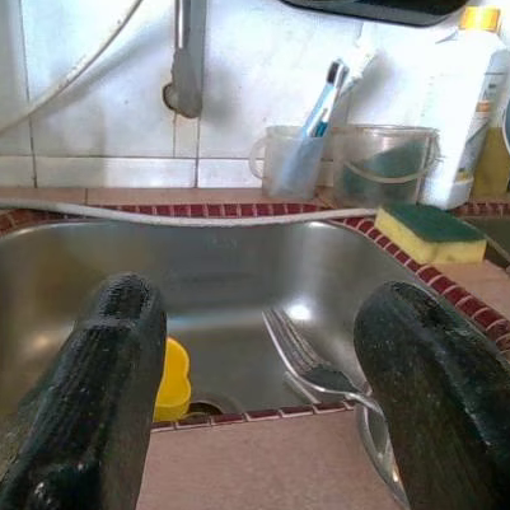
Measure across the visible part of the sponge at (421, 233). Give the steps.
Actual size ≈ 11.1 cm
Edges: (374, 225), (486, 244)
Size in pixels = sqrt((486 - 374)^2 + (244 - 225)^2) = 114 px
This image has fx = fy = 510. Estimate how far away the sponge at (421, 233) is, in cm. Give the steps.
Depth = focal length * actual size / size in pixels = 510 * 11.1 / 114 = 49.7 cm
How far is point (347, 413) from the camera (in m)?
0.285
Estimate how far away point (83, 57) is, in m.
0.534
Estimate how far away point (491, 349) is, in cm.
7.6
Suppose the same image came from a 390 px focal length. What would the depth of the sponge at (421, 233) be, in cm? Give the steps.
Depth = focal length * actual size / size in pixels = 390 * 11.1 / 114 = 38.0 cm
